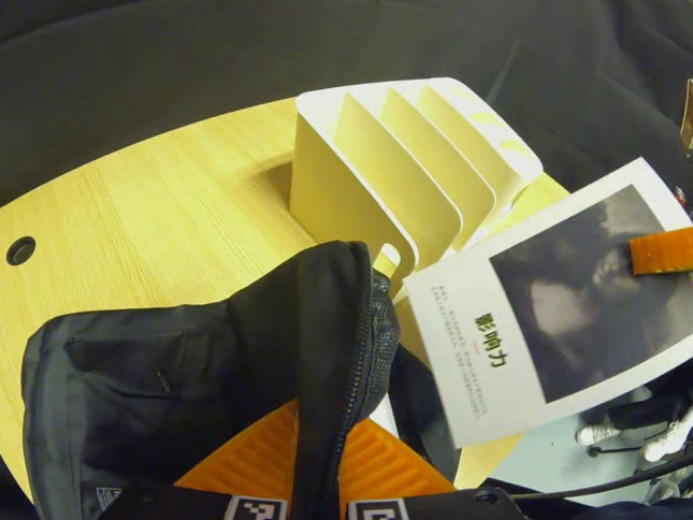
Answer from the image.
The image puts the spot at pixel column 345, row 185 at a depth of 347 mm.
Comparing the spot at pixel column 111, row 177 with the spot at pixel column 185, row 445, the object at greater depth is the spot at pixel column 111, row 177.
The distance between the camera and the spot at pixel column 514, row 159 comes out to 456 mm.
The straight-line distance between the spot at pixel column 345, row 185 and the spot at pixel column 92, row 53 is 432 mm.
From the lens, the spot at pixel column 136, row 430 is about 238 mm away.
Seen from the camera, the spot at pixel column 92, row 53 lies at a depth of 298 mm.
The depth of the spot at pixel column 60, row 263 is 358 mm.
